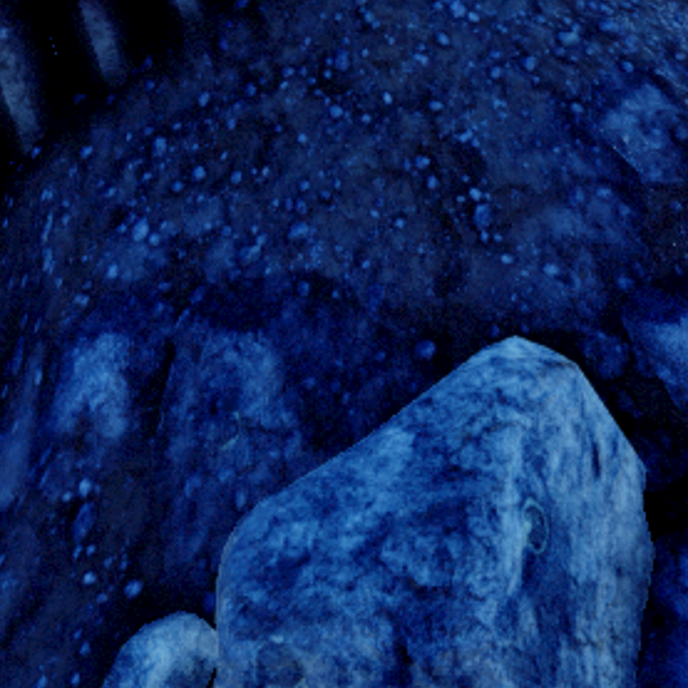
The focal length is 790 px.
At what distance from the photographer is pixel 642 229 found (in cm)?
338

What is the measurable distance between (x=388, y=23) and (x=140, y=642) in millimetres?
3090

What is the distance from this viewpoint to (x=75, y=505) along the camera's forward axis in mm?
3569

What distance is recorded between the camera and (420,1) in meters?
4.21

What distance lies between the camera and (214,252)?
154 inches

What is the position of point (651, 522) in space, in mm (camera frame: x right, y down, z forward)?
(1065, 596, 2774)

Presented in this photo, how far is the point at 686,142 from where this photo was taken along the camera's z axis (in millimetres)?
3512

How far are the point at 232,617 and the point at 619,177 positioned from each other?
7.96 feet

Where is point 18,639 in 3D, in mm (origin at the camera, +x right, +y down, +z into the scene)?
(-1114, 992, 3400)

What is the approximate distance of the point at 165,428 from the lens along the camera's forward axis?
11.8 ft

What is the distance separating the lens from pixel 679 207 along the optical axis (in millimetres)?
3384

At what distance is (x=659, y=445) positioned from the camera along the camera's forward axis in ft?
9.73

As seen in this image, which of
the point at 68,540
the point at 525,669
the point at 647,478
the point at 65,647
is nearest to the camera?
the point at 525,669

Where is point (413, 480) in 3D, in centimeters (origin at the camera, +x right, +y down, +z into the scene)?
(21, 36, 234)

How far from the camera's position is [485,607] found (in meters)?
2.02

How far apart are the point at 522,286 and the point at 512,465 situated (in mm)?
1315

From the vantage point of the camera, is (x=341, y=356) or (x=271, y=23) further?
(x=271, y=23)

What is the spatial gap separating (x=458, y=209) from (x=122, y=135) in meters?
1.93

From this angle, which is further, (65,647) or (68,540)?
(68,540)

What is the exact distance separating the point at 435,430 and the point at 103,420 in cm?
176

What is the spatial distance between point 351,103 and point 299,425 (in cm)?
170

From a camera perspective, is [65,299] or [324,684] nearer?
[324,684]

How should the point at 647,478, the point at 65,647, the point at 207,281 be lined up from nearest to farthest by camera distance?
the point at 647,478
the point at 65,647
the point at 207,281
